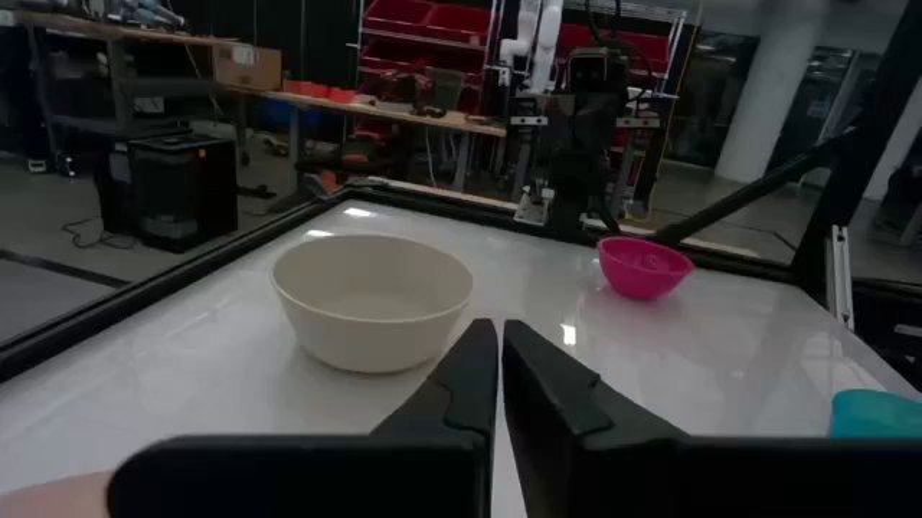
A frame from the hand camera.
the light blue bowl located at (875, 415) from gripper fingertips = 0.398 m
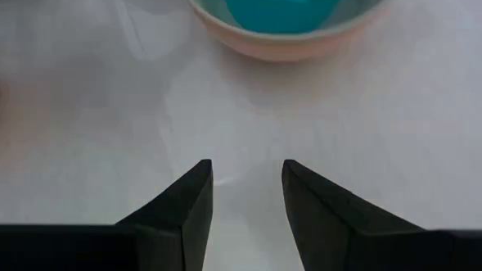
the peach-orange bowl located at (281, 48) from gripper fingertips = 0.105 m
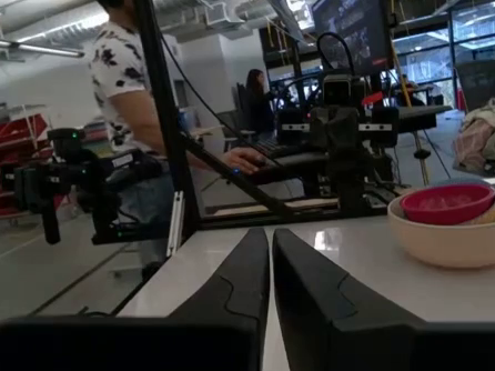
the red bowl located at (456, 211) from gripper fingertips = 0.442 m
